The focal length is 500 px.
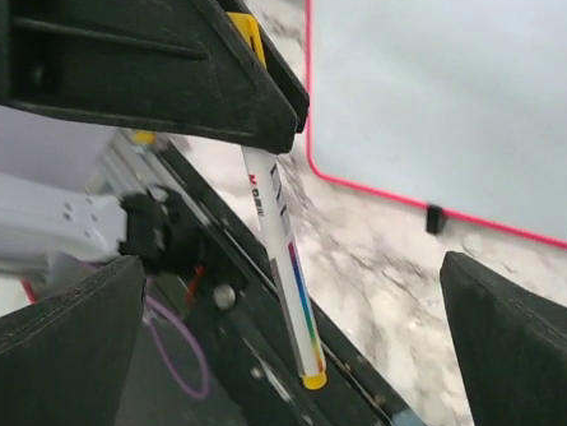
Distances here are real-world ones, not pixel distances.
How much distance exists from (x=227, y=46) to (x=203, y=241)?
533 millimetres

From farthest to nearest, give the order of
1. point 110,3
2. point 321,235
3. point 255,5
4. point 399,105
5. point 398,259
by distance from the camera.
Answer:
point 255,5, point 321,235, point 398,259, point 399,105, point 110,3

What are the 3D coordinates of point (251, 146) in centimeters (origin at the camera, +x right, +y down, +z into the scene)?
(-1.0, -2.0, 15.3)

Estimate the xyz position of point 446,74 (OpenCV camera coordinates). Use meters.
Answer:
(0.138, -0.117, 0.411)

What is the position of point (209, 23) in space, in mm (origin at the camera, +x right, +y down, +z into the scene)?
(-20, -52, 137)

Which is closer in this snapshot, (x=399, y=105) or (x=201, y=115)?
(x=201, y=115)

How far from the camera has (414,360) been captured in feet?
1.55

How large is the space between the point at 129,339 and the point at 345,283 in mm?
413

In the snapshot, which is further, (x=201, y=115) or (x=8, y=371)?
(x=201, y=115)

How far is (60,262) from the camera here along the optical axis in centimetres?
84.5

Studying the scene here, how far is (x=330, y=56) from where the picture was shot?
48.8cm

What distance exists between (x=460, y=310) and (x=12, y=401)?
101 millimetres

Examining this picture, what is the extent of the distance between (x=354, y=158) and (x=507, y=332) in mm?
416

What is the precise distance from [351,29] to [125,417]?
56.8 centimetres

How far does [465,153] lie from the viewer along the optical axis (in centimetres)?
42.3

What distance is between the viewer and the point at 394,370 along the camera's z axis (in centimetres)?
48.3

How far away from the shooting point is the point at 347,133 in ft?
1.65

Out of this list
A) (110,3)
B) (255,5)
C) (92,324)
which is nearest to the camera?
(92,324)

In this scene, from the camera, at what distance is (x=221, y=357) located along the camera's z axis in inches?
24.07

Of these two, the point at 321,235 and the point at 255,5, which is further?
the point at 255,5

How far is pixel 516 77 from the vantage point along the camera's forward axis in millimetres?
373

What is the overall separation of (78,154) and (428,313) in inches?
24.43

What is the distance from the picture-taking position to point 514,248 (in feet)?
1.44
